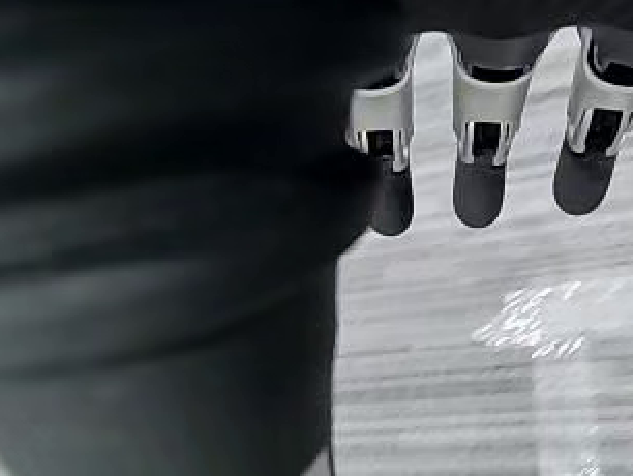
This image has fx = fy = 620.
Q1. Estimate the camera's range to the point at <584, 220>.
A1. 0.535m

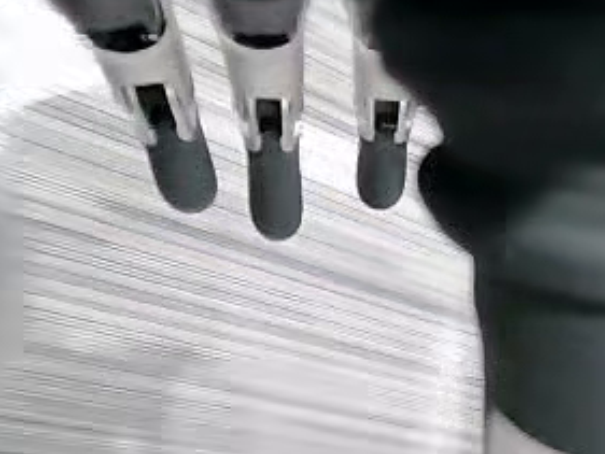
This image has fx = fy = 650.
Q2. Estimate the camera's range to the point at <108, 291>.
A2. 0.566m

